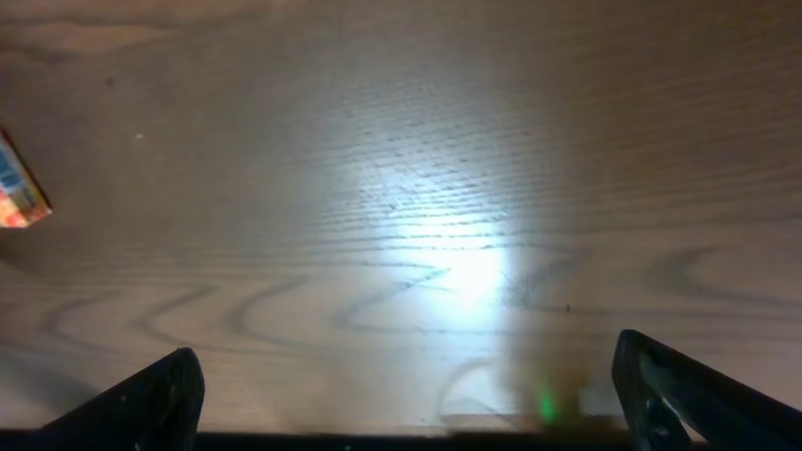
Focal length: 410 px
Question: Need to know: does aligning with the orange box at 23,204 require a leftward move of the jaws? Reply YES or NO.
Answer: YES

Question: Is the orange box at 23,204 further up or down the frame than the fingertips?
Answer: up

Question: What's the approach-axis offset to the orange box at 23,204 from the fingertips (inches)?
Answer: 7.7

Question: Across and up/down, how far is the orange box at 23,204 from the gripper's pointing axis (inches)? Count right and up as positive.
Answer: (-10.7, -1.4)

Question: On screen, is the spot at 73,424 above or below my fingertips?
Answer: below

